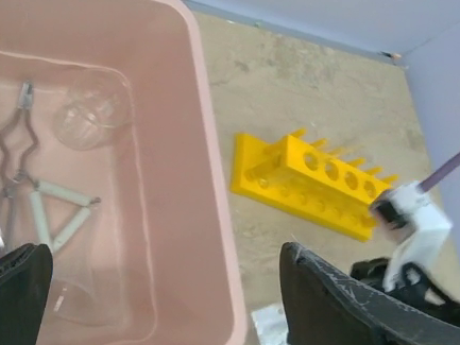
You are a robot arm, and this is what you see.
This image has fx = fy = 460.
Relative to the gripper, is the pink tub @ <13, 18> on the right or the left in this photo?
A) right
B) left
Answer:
B
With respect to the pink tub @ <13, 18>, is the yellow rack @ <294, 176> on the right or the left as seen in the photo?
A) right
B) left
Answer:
A
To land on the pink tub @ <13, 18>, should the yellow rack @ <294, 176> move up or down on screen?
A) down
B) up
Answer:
B
